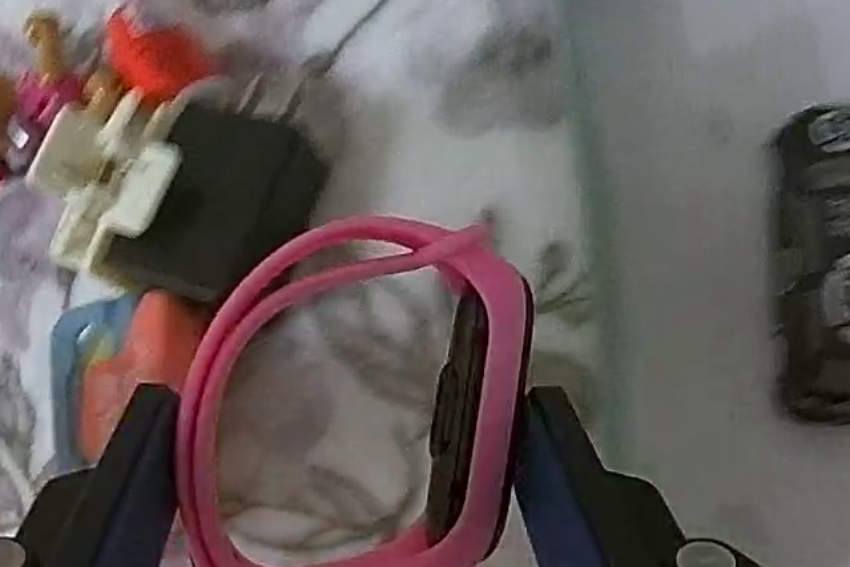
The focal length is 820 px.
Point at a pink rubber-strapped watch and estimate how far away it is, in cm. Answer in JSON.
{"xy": [491, 333], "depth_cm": 11.4}
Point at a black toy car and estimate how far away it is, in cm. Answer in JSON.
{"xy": [845, 345], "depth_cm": 13.6}
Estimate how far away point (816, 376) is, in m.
0.140
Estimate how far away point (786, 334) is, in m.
0.153
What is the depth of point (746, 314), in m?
0.171
